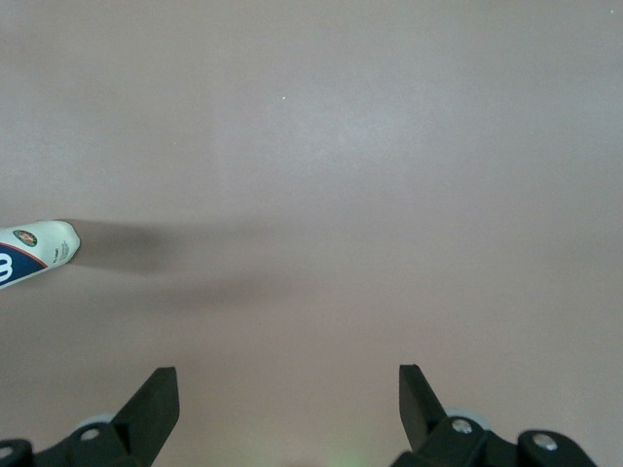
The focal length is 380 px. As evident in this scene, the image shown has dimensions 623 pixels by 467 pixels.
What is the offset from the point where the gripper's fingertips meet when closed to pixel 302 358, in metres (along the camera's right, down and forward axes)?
(-0.010, 0.158, 0.500)

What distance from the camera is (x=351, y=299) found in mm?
651

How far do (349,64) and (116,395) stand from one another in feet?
2.23

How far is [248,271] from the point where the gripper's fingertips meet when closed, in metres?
0.48

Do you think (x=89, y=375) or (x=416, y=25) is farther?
(x=89, y=375)

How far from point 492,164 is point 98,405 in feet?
2.60

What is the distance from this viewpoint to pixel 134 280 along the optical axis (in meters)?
0.62

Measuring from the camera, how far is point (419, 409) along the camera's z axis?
11.9 cm

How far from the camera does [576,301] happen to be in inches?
26.94

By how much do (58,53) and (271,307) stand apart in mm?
506

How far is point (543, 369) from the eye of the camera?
70.4cm

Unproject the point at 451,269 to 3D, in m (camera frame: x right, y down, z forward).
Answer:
(0.240, 0.061, 0.656)

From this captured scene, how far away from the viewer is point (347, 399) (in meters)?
0.69

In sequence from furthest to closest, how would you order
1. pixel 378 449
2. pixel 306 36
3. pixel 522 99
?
pixel 378 449, pixel 522 99, pixel 306 36

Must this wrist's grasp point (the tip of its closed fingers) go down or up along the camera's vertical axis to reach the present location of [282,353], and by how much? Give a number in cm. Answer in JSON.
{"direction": "down", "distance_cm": 14.8}

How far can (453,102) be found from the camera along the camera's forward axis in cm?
60.7

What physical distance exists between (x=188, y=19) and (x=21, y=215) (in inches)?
15.74

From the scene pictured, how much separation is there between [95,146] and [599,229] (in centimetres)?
85.8

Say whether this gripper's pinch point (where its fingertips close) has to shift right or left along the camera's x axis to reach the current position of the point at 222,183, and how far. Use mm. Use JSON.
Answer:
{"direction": "left", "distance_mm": 135}

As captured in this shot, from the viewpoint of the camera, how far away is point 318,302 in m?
0.65

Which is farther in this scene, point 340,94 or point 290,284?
point 290,284

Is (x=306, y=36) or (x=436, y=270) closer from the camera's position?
(x=306, y=36)

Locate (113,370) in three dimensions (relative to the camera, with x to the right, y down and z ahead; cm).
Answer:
(-34.4, 23.2, 64.1)

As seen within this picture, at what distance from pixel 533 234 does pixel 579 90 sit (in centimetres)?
24.8

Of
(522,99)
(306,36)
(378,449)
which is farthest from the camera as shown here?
(378,449)

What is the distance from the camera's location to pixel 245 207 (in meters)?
0.61

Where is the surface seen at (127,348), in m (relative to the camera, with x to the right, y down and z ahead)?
(-0.318, 0.194, 0.636)
